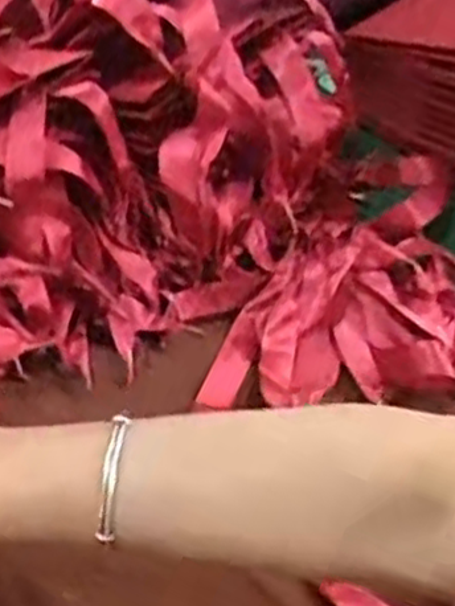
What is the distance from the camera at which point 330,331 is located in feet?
1.800

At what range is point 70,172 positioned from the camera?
1.601 feet

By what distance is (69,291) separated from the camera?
517 mm

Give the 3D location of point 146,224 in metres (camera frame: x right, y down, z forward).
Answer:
(-0.051, -0.047, 0.553)

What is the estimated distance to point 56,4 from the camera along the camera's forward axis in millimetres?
600

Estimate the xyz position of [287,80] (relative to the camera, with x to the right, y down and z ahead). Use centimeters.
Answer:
(3.4, -13.1, 55.8)

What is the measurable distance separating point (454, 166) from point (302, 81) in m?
0.141

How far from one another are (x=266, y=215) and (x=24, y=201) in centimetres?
16.8

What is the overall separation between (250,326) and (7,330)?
152 millimetres

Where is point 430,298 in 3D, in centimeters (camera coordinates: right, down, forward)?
(12.8, -0.1, 58.7)

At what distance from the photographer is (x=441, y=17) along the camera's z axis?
64.5cm

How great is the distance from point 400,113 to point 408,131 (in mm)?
17

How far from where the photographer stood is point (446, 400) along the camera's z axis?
52.6cm

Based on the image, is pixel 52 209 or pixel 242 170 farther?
pixel 242 170

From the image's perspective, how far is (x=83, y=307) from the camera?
0.523 m

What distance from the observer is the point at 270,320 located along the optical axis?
0.546 meters

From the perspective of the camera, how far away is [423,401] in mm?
529

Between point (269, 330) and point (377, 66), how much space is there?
22.3cm

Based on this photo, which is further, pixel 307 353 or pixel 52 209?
pixel 307 353

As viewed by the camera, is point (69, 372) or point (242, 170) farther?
point (242, 170)
